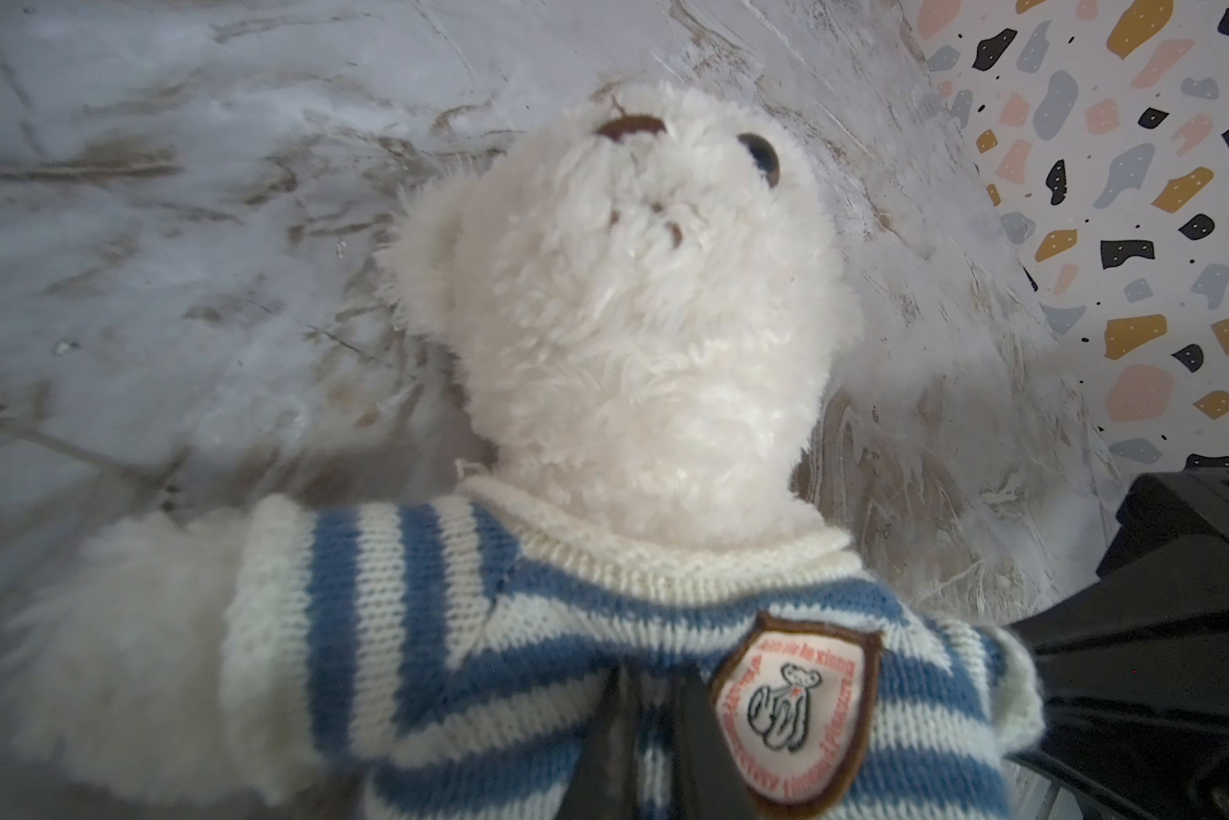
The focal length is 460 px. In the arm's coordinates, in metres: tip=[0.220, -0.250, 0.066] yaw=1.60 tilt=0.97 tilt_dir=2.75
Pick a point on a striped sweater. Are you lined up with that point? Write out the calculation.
Striped sweater: at (458, 622)
Going straight down, the gripper lands at: (548, 676)
Gap right in the image ≈ -0.039 m
Gap up in the image ≈ 0.013 m
Image right, in the arm's axes = (cos(yaw), sin(yaw)) = (cos(1.60), sin(1.60)) = (-0.029, 1.000)
Image up, in the arm's axes = (-sin(yaw), cos(yaw)) = (-1.000, -0.029)
Move = gap right × image right + gap up × image up = -0.039 × (-0.029, 1.000) + 0.013 × (-1.000, -0.029) = (-0.012, -0.039) m
Goal = tip + move = (0.220, -0.250) + (-0.012, -0.039) = (0.208, -0.289) m
Length of the move = √((-0.012)² + (-0.039)²) = 0.041 m
Lined up (within 0.02 m)? 0.041 ≥ 0.02, so no
